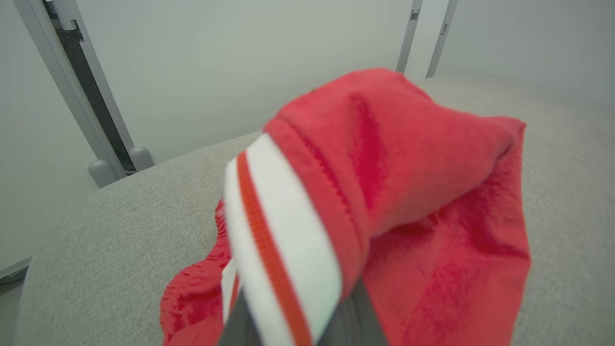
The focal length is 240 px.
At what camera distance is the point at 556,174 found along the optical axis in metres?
0.29

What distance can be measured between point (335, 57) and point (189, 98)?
47.2cm

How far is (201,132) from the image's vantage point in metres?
0.61

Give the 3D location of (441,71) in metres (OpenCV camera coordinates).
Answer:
(0.535, -0.387, 0.899)

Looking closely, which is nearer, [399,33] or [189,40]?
[189,40]

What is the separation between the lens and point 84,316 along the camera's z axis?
162 mm

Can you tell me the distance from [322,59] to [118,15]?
515 mm

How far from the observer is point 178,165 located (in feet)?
1.03

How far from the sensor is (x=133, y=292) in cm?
17.3

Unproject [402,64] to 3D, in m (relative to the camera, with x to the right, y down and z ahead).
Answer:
(0.425, -0.464, 1.007)

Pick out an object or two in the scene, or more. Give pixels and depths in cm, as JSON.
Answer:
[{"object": "seat", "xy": [120, 216], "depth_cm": 23.6}]

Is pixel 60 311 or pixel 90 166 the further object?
pixel 90 166

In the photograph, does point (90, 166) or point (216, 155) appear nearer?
point (216, 155)

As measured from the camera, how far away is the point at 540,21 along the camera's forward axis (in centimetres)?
60.7

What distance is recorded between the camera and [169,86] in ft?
1.67

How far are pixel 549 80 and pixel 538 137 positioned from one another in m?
0.47

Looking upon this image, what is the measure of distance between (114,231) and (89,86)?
1.194 ft

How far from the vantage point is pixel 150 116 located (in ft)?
1.68
